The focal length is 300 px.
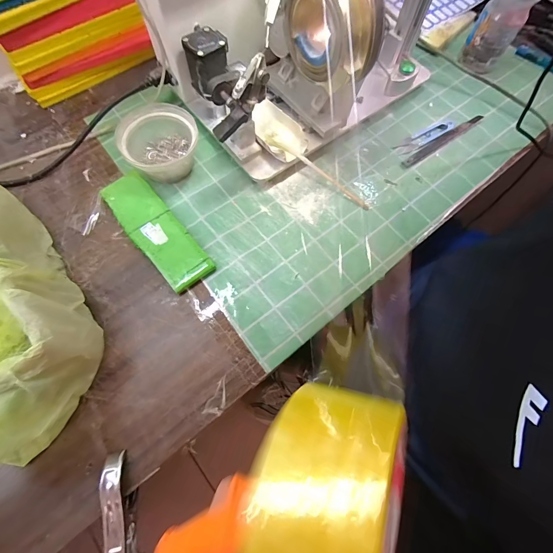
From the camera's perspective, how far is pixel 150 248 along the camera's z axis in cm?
36.9

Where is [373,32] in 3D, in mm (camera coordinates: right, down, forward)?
(94, -235, 294)

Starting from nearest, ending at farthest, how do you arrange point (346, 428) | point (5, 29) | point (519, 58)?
point (346, 428)
point (5, 29)
point (519, 58)

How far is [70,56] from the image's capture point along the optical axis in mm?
441

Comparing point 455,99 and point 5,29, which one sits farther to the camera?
point 455,99

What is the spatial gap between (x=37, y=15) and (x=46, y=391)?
463mm

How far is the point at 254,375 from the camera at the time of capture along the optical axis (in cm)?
33.2

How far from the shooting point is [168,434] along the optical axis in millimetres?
311

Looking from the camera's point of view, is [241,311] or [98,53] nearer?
[241,311]

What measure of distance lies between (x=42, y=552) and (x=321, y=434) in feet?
1.05

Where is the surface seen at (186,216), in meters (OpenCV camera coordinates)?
(-0.118, -0.079, 0.398)

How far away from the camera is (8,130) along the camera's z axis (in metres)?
0.45

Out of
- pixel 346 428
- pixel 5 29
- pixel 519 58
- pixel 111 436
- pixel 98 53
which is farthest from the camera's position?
pixel 519 58

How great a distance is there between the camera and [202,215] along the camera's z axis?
1.318 ft

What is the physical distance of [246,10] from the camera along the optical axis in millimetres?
388

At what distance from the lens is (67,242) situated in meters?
0.38

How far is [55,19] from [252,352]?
0.51 m

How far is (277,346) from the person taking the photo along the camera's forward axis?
34.4 centimetres

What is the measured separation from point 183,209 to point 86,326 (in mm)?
181

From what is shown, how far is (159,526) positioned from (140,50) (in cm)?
100.1

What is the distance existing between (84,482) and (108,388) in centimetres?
8.6

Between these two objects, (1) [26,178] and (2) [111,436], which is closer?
(2) [111,436]

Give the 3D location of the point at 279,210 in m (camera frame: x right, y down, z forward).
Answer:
(0.005, -0.088, 0.406)
